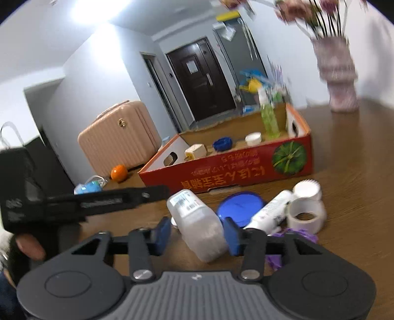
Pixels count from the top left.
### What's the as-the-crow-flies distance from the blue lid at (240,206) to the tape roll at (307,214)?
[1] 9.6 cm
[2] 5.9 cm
1

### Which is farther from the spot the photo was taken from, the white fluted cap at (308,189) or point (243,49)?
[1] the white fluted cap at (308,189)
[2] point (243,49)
2

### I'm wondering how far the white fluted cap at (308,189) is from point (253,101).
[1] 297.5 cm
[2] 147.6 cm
1

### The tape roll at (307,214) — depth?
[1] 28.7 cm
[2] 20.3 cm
2

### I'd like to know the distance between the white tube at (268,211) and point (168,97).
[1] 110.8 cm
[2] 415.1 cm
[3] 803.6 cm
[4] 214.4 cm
2

